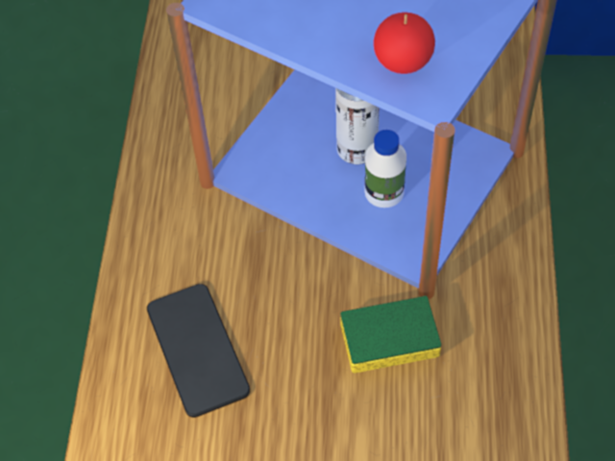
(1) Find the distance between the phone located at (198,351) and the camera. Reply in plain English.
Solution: Approximately 1.3 m.
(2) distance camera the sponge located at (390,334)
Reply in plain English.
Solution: Close to 1.3 m.
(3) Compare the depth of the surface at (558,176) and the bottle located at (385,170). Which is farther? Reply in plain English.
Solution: That would be the surface at (558,176).
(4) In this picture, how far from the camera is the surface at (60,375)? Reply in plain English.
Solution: Depth: 2.3 m.
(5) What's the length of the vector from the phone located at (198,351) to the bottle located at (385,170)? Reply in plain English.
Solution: My estimate is 0.3 m.
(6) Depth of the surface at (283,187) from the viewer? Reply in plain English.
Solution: The depth is 1.4 m.
